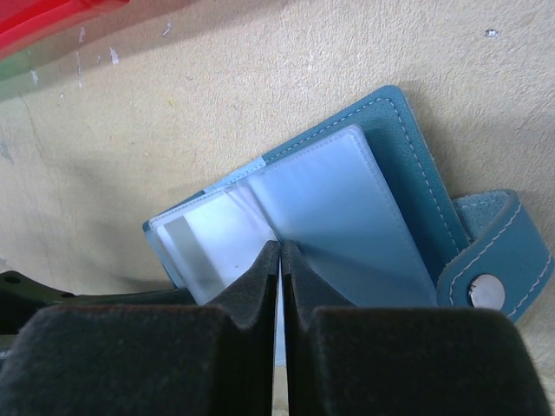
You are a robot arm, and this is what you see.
1. What depth would a depth sensor at the camera report for the spot at pixel column 356, row 165? [millimeters] Number only.
112
2. The spot at pixel column 132, row 250 from the spot at pixel column 122, row 139, distance? [millimeters] Number only.
75
3. Give me the range from the camera to the spot at pixel column 132, row 250. [millimeters] Number only.
217
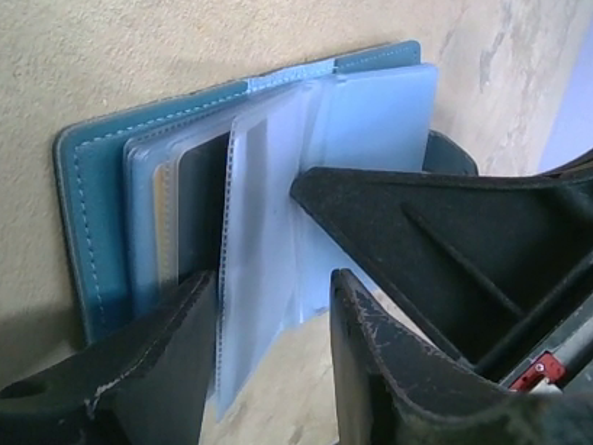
4. What depth would a depth sensor at the camera report for the spot at pixel column 428, row 310? [millimeters] Number only.
175
5. The spot at pixel column 84, row 367 from the spot at pixel column 428, row 310, distance? [millimeters] Number only.
116
6. Give me the range from the camera to the spot at pixel column 506, row 221. [millimeters] Number only.
175
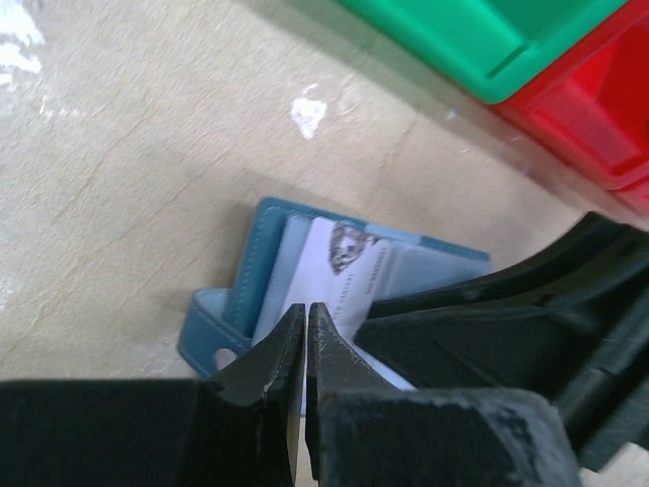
7. What depth would a depth sensor at the camera report for the spot at pixel column 630, row 460? [millimeters] Number only.
403
8. The spot at pixel column 630, row 460 from the spot at pixel column 371, row 324, distance? [millimeters] Number only.
411
9. Give me the range from the camera to the spot at pixel column 494, row 347. [millimeters] Number only.
159
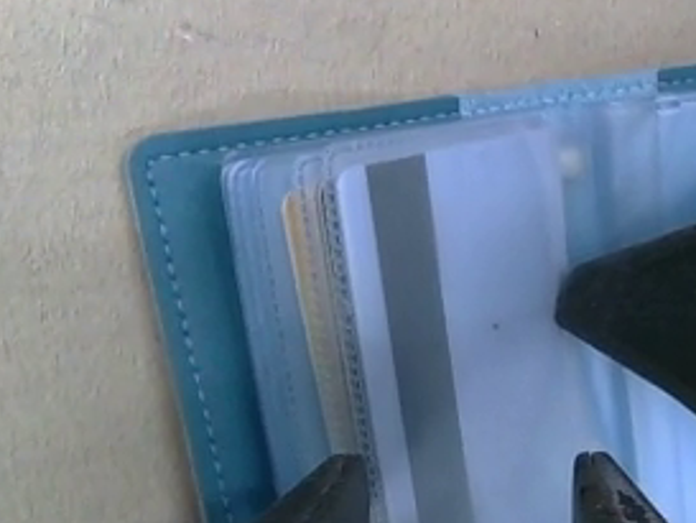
10. What depth would a depth sensor at the camera report for the spot at pixel column 595, row 320? [millimeters] Number only.
176
11. The spot at pixel column 610, row 468 from the spot at pixel column 437, row 335, distance? [millimeters] Number only.
46
12. Give me the range from the camera to the spot at pixel column 437, row 335. [millimeters] Number only.
170
